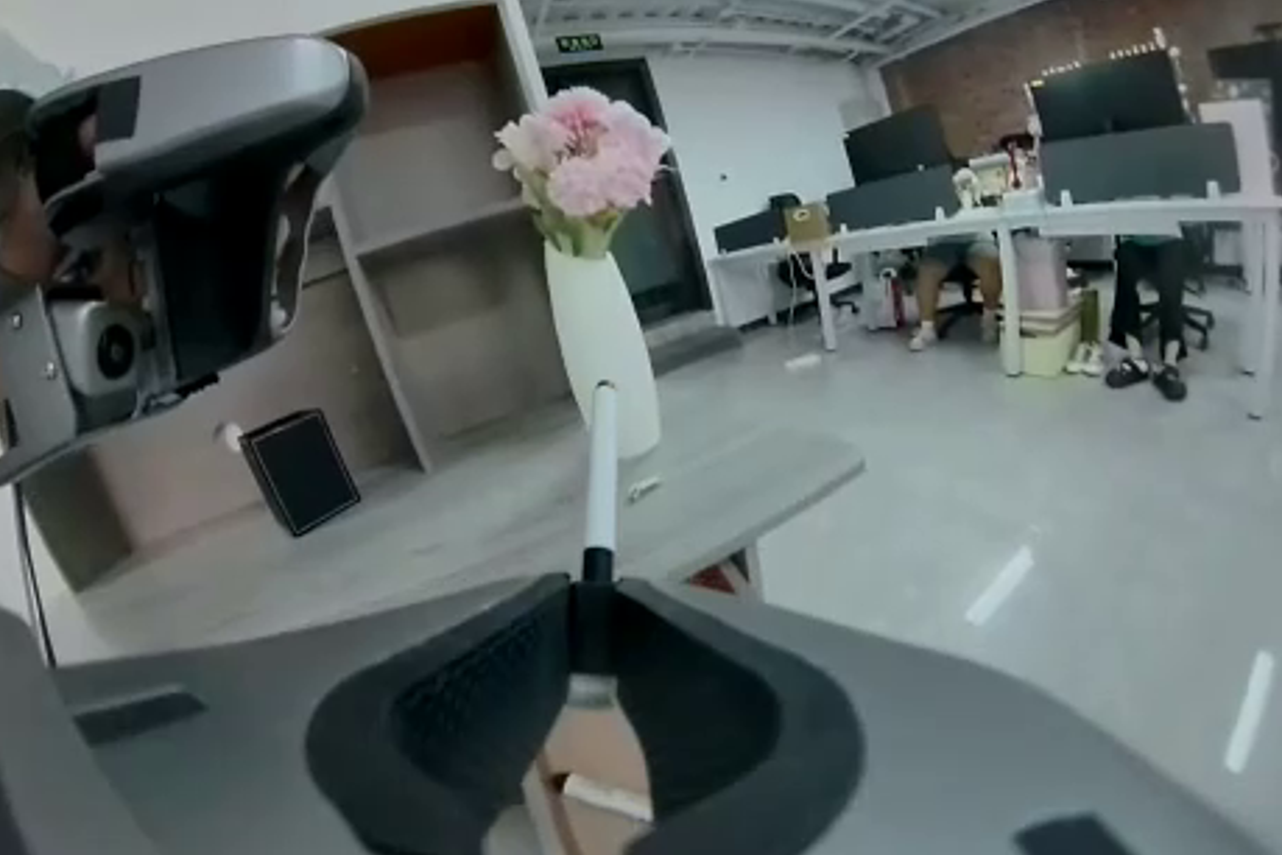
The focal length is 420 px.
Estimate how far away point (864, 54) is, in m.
3.62
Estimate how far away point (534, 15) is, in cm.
238.1
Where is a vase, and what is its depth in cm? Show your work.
Position in the image: (587, 297)
Endpoints: (562, 359), (640, 335)
Size in the image = sqrt((640 - 562)**2 + (359 - 335)**2) = 82 px
Actual size ~ 6.9 cm
Distance from the camera = focal length * actual size / size in the image = 420 * 6.9 / 82 = 35.3 cm
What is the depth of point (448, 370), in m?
0.59
